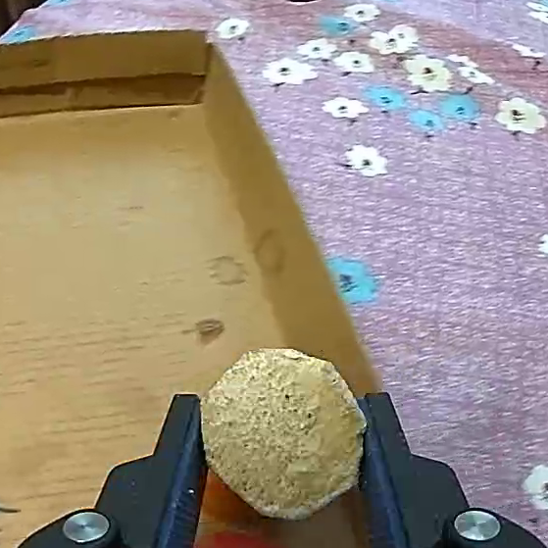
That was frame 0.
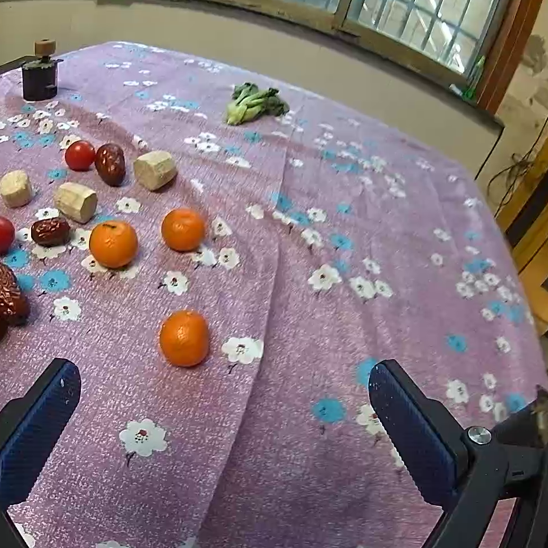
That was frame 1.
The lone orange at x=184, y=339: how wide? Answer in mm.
29 mm.
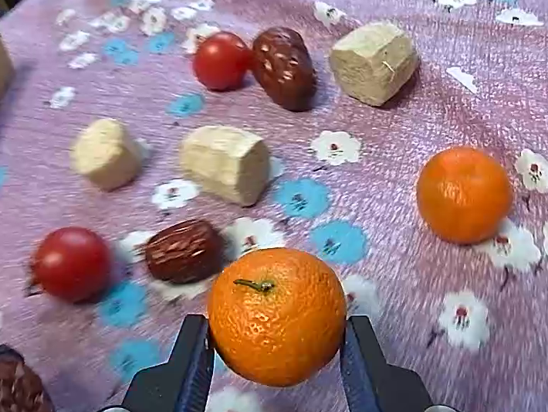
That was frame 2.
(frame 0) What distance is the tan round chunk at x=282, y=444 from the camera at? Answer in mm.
106 mm.
